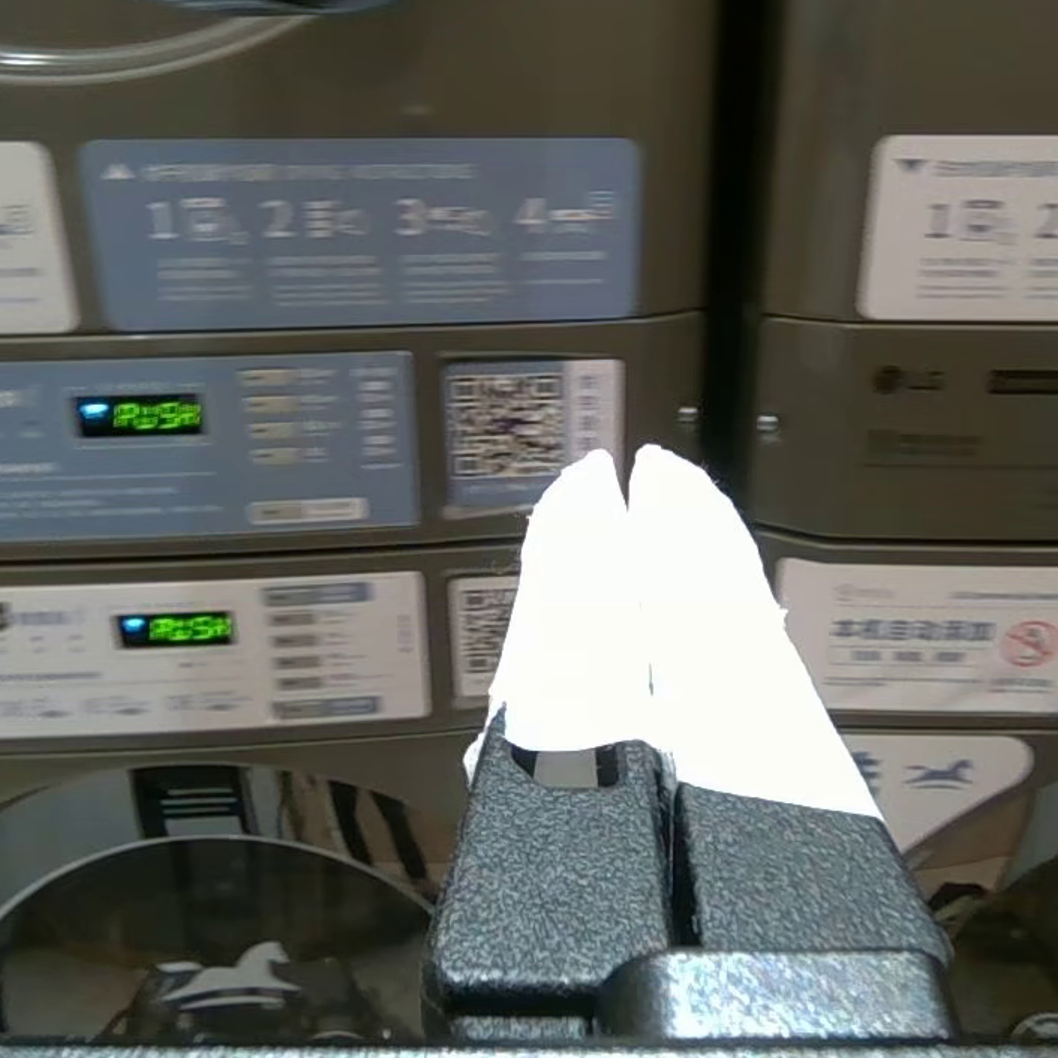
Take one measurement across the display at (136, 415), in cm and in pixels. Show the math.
True span: about 6.7 cm
Endpoints: (77, 417), (203, 414)
Span in pixels = sqrt((203 - 77)^2 + (417 - 414)^2) = 126 px
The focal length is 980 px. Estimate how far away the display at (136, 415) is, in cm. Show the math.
Depth = focal length * true span / span in pixels = 980 * 6.7 / 126 = 52.1 cm
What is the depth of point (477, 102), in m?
0.49
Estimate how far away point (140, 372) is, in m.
0.52
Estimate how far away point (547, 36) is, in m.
0.48
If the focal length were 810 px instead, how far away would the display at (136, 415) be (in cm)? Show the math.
Depth = focal length * true span / span in pixels = 810 * 6.7 / 126 = 43.1 cm
